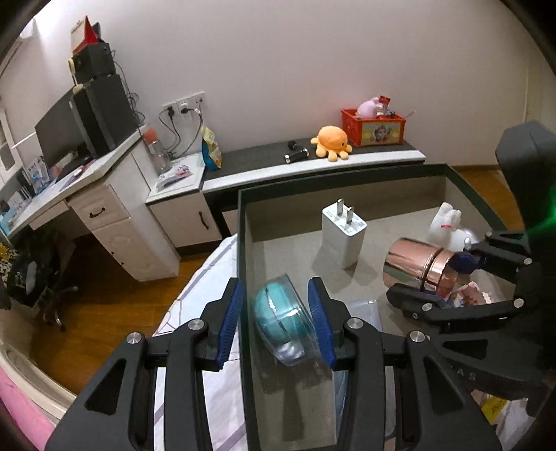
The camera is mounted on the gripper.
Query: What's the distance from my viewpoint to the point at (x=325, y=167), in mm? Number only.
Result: 873
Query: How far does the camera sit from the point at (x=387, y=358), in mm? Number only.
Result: 60
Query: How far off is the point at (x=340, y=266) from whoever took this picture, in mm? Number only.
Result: 195
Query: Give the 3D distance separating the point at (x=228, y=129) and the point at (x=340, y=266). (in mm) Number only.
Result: 1085
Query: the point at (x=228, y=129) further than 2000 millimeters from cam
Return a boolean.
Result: False
